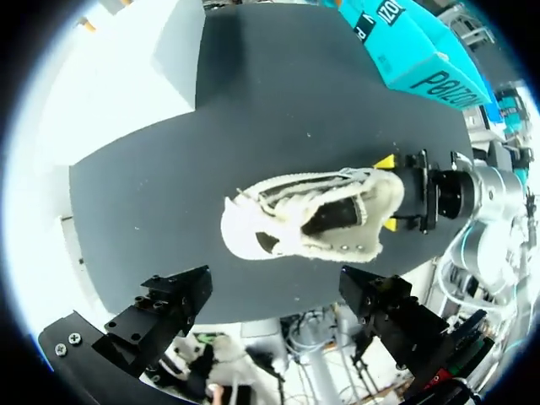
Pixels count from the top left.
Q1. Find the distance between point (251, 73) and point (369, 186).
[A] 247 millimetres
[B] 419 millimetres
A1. A

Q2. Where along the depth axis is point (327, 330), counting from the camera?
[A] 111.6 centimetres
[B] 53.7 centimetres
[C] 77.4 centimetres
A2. C

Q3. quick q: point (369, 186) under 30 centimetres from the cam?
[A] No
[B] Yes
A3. B

